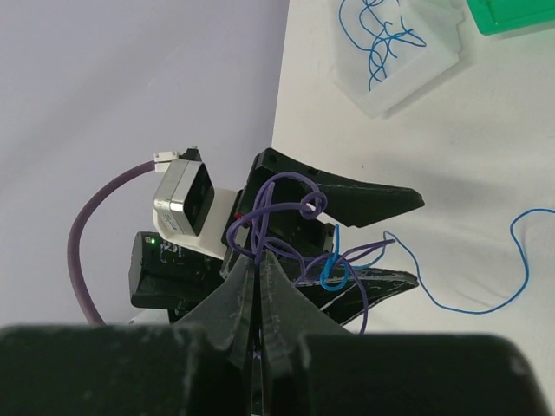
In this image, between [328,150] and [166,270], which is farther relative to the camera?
[328,150]

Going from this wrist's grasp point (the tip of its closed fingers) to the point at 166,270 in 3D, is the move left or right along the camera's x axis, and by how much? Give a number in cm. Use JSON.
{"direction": "left", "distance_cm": 8.5}

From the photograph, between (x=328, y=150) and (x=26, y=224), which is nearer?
(x=328, y=150)

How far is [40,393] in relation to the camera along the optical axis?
2.9 cm

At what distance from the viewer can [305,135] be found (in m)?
0.637

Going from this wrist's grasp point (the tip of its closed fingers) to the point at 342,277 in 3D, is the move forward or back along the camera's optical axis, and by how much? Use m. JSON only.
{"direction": "forward", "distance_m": 0.095}

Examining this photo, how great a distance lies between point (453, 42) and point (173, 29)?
511mm

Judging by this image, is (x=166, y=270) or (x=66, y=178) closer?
(x=166, y=270)

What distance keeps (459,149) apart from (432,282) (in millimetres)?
137

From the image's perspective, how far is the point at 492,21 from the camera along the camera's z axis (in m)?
0.309

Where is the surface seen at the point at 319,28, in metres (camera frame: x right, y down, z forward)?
(0.068, -0.294, 0.616)

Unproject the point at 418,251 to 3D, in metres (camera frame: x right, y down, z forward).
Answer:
(0.151, 0.047, 0.408)

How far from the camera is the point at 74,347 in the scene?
31 millimetres

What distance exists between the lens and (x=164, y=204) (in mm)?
245

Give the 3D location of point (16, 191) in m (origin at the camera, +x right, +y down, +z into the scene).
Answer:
(-0.448, -0.029, 0.621)

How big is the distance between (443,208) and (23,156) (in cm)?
64.8

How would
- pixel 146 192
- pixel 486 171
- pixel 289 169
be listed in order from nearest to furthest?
pixel 289 169 < pixel 486 171 < pixel 146 192

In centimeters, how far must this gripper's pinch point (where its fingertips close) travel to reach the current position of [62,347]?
11.9

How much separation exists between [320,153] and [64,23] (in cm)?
47.5

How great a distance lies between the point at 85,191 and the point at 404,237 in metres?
0.553

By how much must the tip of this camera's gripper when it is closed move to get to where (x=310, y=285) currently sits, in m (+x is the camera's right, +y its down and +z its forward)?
(0.029, 0.033, 0.101)

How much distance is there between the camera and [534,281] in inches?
11.93

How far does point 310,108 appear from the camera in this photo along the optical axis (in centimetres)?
62.7

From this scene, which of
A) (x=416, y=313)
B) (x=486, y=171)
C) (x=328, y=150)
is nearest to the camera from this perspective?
(x=486, y=171)

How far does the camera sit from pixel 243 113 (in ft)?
2.513

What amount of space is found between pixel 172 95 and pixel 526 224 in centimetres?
60.4

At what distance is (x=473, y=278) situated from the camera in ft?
1.146
